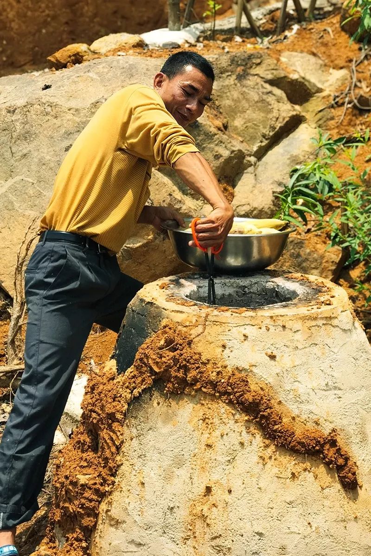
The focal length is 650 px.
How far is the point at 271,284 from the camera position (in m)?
2.96

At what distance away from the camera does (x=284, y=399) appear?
92.4 inches

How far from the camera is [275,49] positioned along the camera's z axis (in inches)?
253

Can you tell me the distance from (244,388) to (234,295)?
74cm

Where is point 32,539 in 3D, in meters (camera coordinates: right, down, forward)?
(-0.74, 1.26, 3.12)

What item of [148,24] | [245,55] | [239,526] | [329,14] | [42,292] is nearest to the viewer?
[239,526]

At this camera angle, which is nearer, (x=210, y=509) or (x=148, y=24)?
(x=210, y=509)

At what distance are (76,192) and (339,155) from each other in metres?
3.66

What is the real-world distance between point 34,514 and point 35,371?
0.86 metres

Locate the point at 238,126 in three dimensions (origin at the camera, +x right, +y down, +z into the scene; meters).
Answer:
(0.47, -1.35, 5.77)

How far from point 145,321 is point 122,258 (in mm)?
2129

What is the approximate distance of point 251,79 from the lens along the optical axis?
590cm

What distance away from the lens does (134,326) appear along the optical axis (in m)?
2.64

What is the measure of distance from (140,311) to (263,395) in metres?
0.61

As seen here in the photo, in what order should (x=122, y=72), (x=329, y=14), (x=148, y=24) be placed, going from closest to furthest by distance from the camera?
(x=122, y=72) < (x=329, y=14) < (x=148, y=24)

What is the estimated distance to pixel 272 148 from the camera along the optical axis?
5.88 metres

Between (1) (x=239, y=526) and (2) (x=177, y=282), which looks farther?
(2) (x=177, y=282)

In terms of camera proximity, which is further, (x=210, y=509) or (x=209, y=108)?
(x=209, y=108)

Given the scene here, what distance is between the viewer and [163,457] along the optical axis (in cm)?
238

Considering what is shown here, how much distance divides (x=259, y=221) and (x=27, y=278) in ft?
3.73

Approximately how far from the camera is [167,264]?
4.82 m

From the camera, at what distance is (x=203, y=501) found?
7.58 ft

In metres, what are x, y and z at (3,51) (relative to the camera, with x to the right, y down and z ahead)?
(-2.52, -3.12, 8.96)
